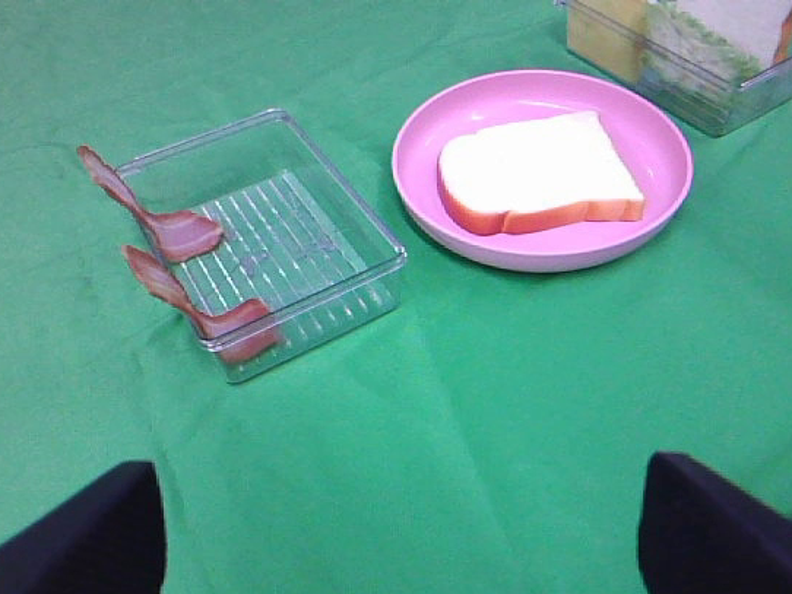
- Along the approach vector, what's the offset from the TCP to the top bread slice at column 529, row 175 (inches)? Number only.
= 15.9
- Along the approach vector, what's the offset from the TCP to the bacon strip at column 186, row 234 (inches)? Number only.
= 16.0
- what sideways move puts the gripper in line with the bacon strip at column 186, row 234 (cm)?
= left: 14.7
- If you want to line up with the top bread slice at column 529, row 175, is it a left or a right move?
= right
